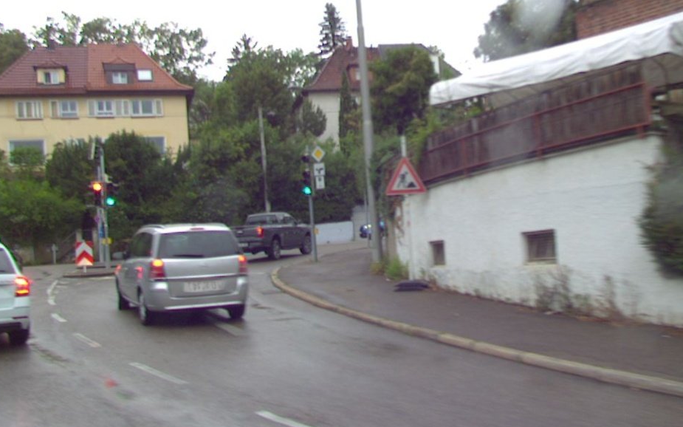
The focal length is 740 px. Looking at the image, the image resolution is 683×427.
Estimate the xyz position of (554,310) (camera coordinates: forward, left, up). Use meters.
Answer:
(11.01, -3.22, -1.43)

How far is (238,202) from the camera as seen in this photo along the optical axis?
158 feet

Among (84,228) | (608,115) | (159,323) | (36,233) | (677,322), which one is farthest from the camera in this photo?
(84,228)

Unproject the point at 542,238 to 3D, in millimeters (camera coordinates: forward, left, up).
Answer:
(11211, -3078, -386)

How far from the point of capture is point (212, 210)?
48.6 metres

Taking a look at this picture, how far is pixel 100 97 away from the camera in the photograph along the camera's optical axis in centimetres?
5647

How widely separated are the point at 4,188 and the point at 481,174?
39.3m

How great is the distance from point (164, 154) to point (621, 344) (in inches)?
2038

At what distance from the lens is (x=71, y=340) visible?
1171 centimetres

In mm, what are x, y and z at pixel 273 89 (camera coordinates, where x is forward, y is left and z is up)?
(56499, 5168, 9193)

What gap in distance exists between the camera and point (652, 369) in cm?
789

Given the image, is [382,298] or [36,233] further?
[36,233]

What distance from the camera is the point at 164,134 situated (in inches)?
2275

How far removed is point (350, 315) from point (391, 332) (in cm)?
224

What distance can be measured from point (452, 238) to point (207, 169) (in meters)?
36.8

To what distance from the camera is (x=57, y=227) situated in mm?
44873

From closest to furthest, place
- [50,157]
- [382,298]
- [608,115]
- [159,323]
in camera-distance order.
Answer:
[608,115]
[159,323]
[382,298]
[50,157]

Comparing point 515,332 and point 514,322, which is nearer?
point 515,332

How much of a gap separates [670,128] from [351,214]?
40.7m

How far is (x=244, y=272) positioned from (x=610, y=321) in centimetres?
551

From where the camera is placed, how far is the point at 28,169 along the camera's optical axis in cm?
5165

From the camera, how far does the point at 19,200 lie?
146 ft

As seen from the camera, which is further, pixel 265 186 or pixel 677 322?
pixel 265 186
